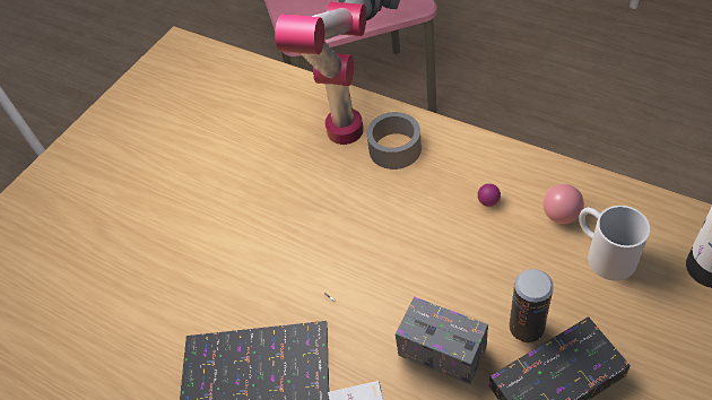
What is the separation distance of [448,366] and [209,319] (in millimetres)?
392

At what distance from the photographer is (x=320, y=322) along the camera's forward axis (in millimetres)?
1108

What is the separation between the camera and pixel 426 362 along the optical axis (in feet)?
3.408

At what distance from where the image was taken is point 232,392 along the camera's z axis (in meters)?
1.056

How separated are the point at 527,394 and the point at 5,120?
2179 millimetres

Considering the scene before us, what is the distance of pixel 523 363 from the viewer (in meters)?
0.999

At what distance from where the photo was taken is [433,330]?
3.310ft

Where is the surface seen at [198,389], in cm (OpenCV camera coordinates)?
(-23.3, 28.0, 106.6)

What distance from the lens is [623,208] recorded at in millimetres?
1071

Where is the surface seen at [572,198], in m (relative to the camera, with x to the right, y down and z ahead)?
(0.349, -0.003, 1.130)

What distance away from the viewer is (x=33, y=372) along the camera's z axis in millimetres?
1129

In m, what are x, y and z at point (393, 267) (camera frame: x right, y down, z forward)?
(0.063, 0.111, 1.166)

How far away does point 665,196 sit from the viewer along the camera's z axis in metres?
1.188

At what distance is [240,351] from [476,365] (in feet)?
1.175

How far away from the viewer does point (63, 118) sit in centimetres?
248.8
